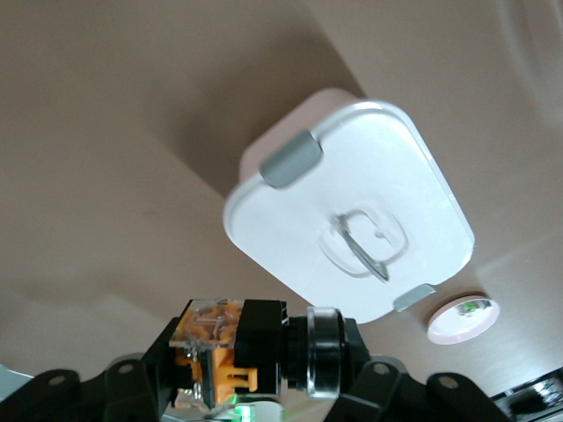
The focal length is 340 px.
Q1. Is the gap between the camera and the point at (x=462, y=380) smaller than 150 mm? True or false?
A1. true

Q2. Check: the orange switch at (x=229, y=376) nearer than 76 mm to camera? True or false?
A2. false

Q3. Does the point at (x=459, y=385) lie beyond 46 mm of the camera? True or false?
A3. true

